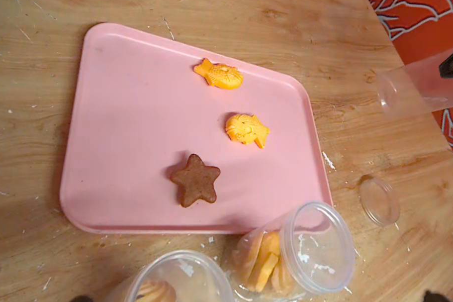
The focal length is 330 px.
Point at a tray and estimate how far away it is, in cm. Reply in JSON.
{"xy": [151, 114], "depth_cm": 36.7}
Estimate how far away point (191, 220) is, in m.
0.34
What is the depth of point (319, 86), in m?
0.56
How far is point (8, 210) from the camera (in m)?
0.26
